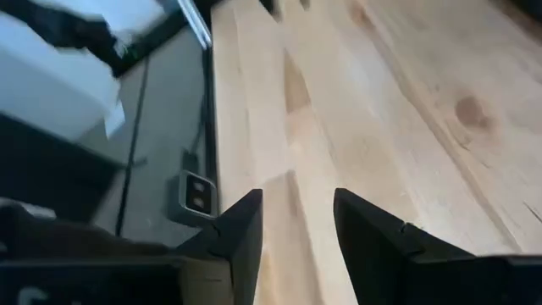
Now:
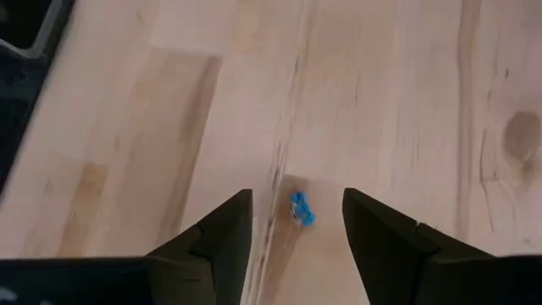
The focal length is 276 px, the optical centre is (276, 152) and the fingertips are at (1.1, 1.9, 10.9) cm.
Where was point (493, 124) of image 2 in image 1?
[448, 115]
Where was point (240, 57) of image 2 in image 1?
[301, 164]
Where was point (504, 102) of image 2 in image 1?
[446, 101]
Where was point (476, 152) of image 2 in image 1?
[447, 133]
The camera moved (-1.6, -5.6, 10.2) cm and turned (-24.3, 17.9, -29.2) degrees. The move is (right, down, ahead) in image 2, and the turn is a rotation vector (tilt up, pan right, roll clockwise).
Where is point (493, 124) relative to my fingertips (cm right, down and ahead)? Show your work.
Match in image 1: (448, 115)
Lens distortion: small
Corrected for the turn = (448, 115) rotated by (24.3, -17.9, 29.2) degrees = (381, 70)
Disparity in x = 381 - 493 = -112 px
Pixels from centre = 381 - 276 = 105 px
Depth = (focal length * move right - pixels from centre * move ahead) / disparity = (276 * (-1.6) - 105 * 10.2) / (-112) = (-441.6 - 1071) / (-112) = -1512.6 / (-112) = 13.5 cm
Right of the camera ≈ 10.8 cm
Down from the camera ≈ -1.4 cm
From the fingertips = (right, down, depth) - fingertips = (10.8, -1.4, 13.5) - (1.1, 1.9, 10.9) = (9.7, -3.3, 2.6) cm
Between the fingers? no
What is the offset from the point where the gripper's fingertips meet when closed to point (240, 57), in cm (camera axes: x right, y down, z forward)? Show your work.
Match in image 1: (301, 164)
Lens distortion: small
Corrected for the turn = (301, 164) rotated by (24.3, -17.9, 29.2) degrees = (237, 34)
Disparity in y = 34 - 57 = -23 px
Pixels from centre = 34 - 152 = -118 px
Depth = (focal length * move down - pixels from centre * move ahead) / disparity = (276 * (-5.6) - (-118) * 10.2) / (-23) = (-1545.6 - (-1203.6)) / (-23) = -342 / (-23) = 14.9 cm
Right of the camera = (x - centre x) * depth / focal length = (240 - 276) * 14.9 / 276 = -1.9 cm
Down from the camera = (y - centre y) * depth / focal length = (57 - 152) * 14.9 / 276 = -5.1 cm
From the fingertips = (right, down, depth) - fingertips = (-1.9, -5.1, 14.9) - (1.1, 1.9, 10.9) = (-3.0, -7.0, 4.0) cm
Between the fingers? no
